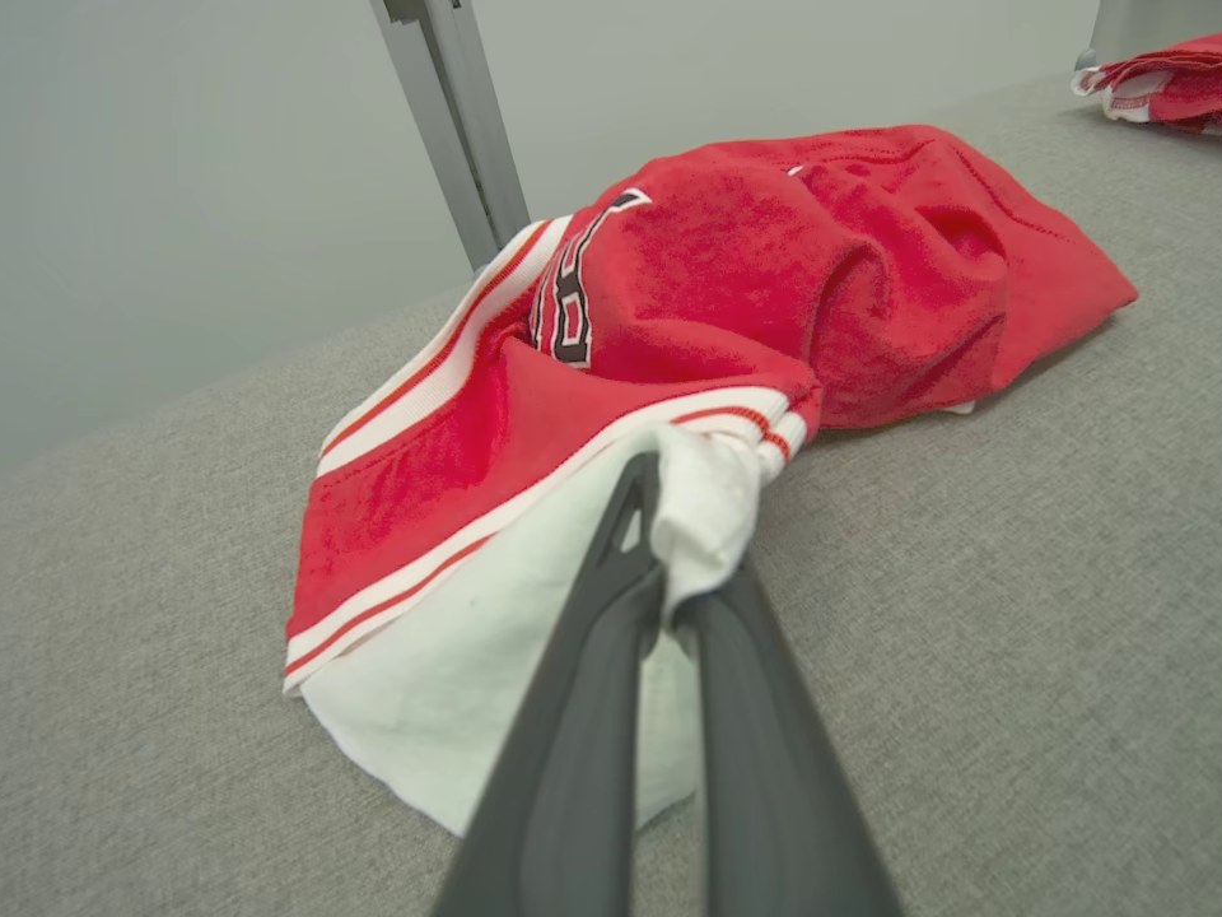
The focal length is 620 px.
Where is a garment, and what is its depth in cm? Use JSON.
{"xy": [803, 284], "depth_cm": 18.0}
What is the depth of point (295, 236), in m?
0.553
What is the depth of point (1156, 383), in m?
0.215
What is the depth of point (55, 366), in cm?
51.1
